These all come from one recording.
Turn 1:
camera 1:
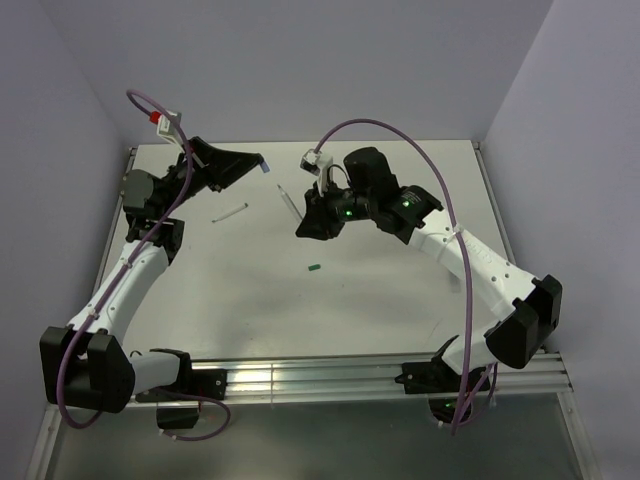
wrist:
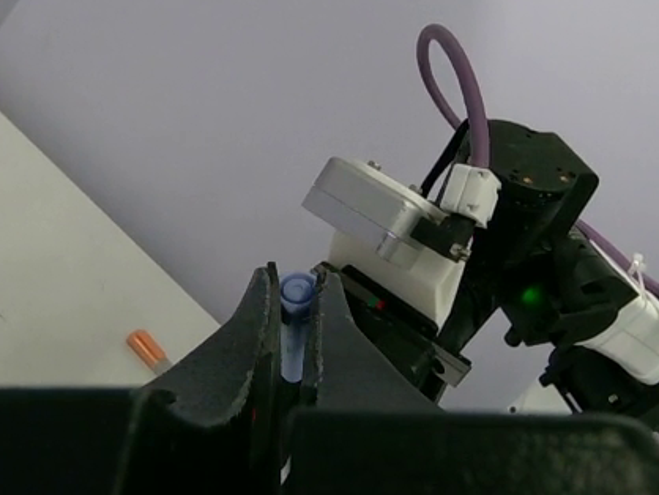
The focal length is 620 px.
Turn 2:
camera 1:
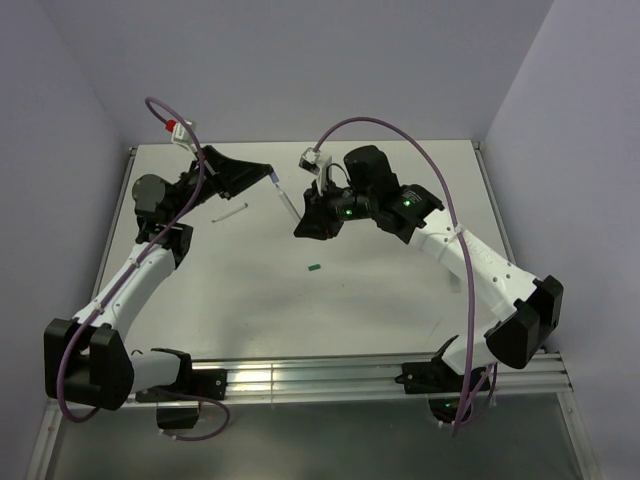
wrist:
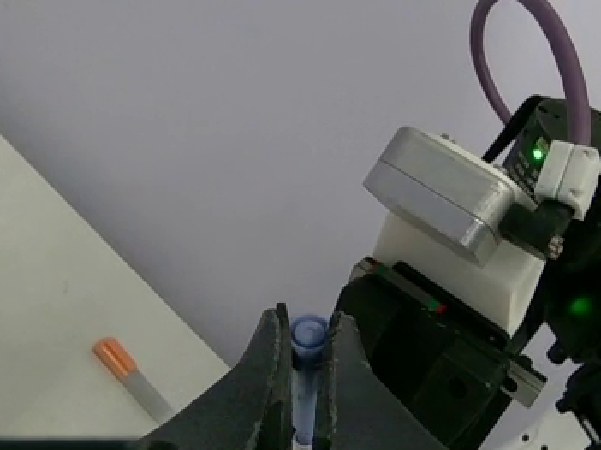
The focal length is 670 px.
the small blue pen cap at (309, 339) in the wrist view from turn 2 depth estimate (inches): 4.8
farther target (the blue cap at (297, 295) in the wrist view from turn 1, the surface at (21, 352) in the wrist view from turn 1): surface at (21, 352) in the wrist view from turn 1
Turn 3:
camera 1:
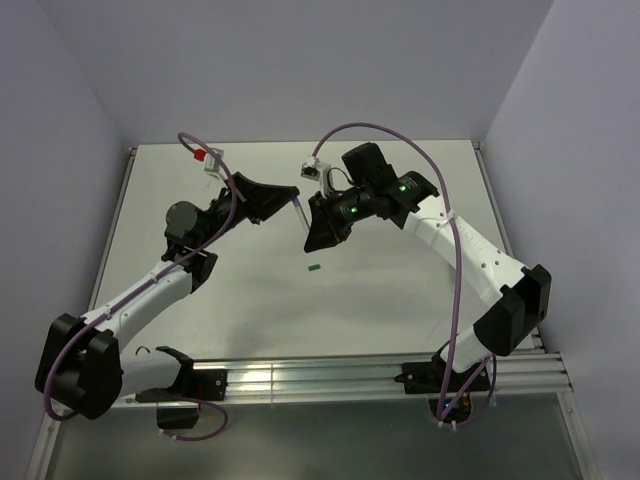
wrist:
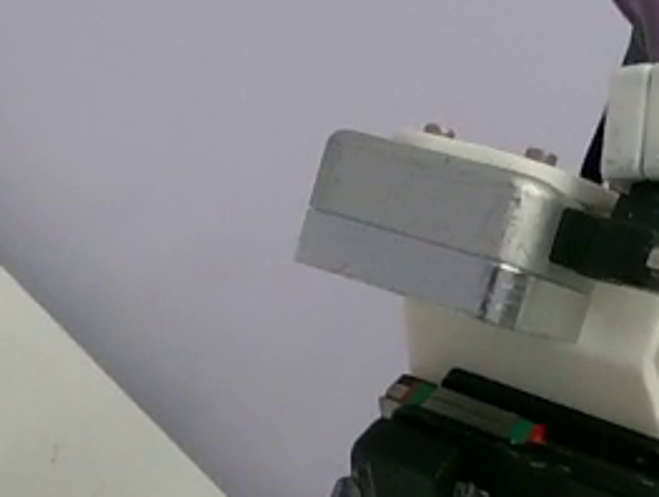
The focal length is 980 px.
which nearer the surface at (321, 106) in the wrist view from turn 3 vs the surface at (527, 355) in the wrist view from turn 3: surface at (527, 355) in the wrist view from turn 3
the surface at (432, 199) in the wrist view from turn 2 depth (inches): 7.8
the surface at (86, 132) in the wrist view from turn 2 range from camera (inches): 33.8
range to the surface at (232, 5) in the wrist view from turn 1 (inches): 30.9
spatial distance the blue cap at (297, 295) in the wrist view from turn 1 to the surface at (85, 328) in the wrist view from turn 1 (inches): 24.5
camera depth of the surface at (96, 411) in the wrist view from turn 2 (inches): 25.1
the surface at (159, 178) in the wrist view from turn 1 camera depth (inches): 34.5
